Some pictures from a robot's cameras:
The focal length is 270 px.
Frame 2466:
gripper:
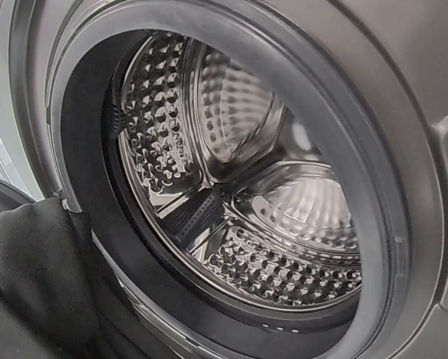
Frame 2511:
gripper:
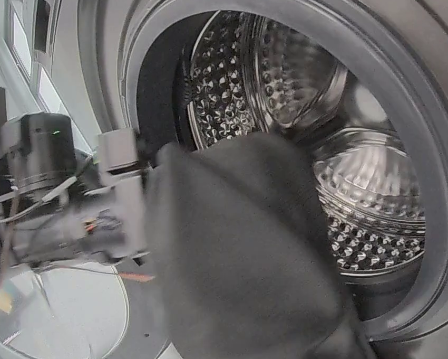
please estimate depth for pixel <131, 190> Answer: 192 millimeters
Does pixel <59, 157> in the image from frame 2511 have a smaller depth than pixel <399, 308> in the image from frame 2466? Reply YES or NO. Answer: NO
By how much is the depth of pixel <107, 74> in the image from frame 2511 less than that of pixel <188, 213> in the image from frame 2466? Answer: 217 millimeters
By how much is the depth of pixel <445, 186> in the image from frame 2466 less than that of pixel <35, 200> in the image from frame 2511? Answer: 121 millimeters
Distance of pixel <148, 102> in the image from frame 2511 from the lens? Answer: 266 millimeters
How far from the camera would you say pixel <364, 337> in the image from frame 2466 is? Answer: 123 millimeters
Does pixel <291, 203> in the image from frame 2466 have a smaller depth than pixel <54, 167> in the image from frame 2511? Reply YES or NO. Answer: NO
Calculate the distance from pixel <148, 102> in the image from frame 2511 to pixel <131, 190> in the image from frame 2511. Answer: 109 millimeters
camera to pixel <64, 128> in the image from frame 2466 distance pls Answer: 230 millimeters
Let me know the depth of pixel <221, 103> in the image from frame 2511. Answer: 513 millimeters
